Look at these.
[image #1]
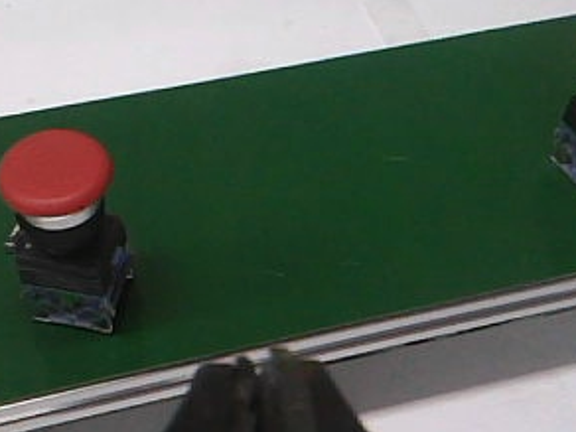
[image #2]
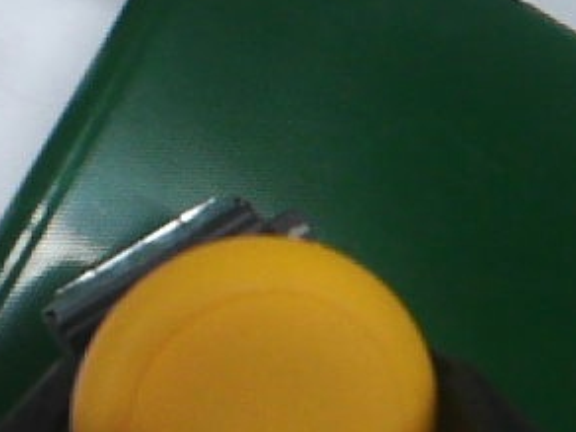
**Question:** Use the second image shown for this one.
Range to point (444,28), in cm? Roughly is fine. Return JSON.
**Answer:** {"estimate_cm": 22}

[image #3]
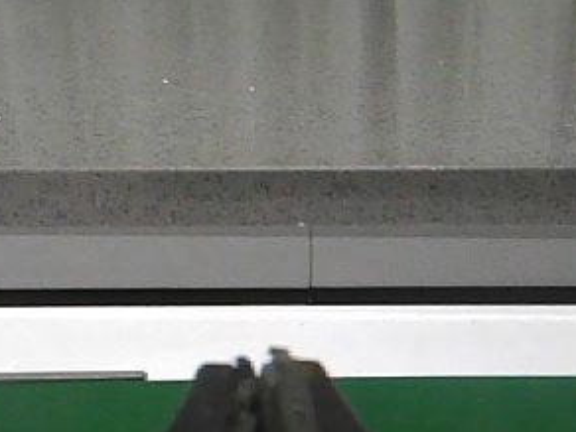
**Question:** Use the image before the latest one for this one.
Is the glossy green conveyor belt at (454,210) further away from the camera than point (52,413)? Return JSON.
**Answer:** {"estimate": true}

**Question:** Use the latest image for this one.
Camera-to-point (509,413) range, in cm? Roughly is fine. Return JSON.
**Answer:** {"estimate_cm": 40}

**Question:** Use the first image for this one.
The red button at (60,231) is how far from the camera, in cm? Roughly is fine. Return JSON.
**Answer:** {"estimate_cm": 32}

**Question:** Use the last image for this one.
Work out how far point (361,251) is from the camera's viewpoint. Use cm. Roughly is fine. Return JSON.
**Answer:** {"estimate_cm": 63}

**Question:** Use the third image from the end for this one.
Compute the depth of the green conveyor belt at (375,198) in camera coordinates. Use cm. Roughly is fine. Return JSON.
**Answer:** {"estimate_cm": 41}

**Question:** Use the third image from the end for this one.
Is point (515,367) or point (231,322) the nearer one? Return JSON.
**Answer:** {"estimate": "point (231,322)"}

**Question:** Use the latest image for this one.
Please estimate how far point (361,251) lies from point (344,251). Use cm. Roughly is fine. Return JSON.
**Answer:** {"estimate_cm": 1}

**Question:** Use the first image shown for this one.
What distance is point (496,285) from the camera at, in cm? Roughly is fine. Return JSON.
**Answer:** {"estimate_cm": 38}

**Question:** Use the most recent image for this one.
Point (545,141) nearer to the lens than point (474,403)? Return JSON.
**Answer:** {"estimate": false}

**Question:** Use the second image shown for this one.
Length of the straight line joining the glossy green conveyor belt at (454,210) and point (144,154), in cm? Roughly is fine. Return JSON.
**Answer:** {"estimate_cm": 7}

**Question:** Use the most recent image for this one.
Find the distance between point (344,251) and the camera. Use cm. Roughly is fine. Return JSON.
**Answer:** {"estimate_cm": 63}

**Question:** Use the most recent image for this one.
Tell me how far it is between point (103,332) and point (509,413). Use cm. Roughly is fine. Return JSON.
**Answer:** {"estimate_cm": 29}

